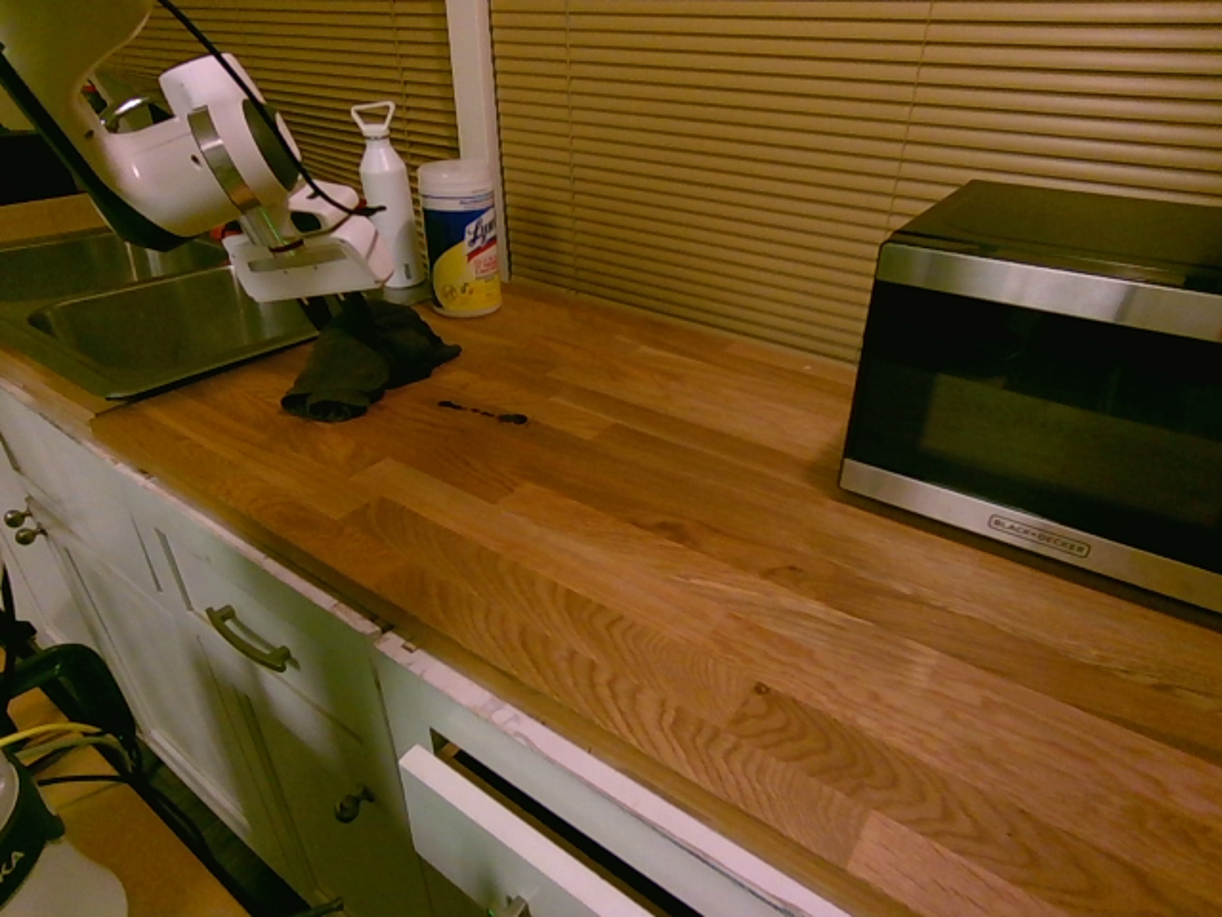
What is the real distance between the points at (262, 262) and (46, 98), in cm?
32.3
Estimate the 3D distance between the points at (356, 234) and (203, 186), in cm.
16.0
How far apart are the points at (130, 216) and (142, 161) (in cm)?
4.8
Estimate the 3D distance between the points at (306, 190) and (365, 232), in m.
0.073
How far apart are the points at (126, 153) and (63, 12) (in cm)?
18.9
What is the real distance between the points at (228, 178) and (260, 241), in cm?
13.5
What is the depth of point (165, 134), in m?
0.660
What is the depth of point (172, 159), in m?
0.656
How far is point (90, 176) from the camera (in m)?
0.616
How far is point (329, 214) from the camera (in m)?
0.776
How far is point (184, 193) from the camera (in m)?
0.666
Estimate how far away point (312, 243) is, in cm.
80.2
